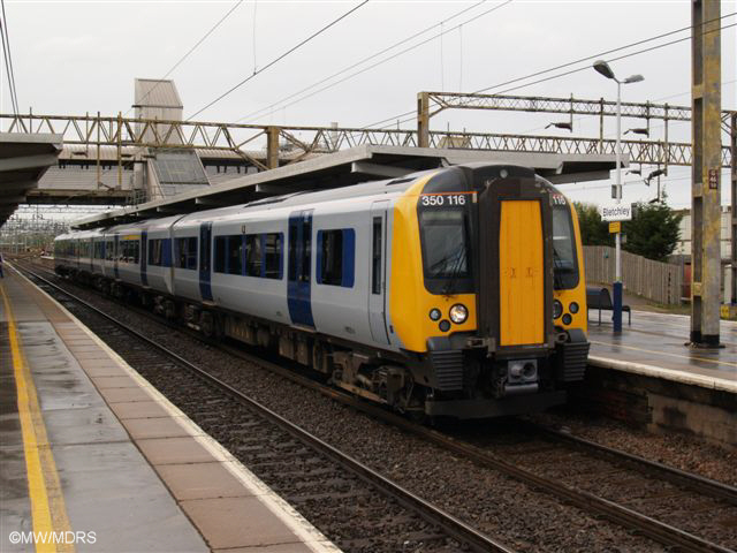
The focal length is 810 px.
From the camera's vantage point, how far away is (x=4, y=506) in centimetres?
599

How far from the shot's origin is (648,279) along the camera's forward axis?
3228cm

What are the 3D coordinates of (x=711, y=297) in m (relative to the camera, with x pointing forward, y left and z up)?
(14.27, -6.03, -0.37)

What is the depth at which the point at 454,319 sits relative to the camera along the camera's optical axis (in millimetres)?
9180

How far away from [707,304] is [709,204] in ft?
5.87

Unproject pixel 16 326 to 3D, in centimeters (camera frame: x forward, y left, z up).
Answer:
(1967, 853, -122)

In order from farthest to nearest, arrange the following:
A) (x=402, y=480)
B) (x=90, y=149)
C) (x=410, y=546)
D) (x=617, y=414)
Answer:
(x=90, y=149) → (x=617, y=414) → (x=402, y=480) → (x=410, y=546)

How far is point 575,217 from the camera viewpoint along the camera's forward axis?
10.4 m

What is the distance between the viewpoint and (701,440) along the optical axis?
963cm

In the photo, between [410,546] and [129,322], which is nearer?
[410,546]

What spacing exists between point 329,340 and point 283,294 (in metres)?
1.84

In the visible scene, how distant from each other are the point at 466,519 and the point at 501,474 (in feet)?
4.87

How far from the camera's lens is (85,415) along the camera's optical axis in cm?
953

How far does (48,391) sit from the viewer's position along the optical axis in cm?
1105

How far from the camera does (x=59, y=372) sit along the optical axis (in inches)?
503

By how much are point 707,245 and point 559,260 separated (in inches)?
223

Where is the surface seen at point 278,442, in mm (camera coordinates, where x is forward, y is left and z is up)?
(9555, 1065, -1961)

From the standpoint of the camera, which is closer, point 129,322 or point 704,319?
point 704,319

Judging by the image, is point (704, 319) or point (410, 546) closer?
point (410, 546)

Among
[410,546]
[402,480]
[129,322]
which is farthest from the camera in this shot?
[129,322]

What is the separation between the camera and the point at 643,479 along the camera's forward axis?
26.8 feet

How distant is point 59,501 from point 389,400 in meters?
4.74

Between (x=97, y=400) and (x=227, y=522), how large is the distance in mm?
5321
